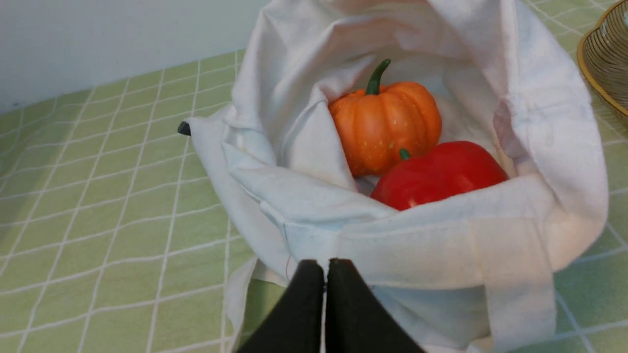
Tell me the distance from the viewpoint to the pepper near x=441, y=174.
Approximately 22.9 centimeters.
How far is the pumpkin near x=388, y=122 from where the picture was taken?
Around 27.7 centimeters.
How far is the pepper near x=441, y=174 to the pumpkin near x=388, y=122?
The distance is about 6.2 centimeters.
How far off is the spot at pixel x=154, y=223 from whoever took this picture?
The spot at pixel x=154, y=223 sits about 35.1 centimeters away.
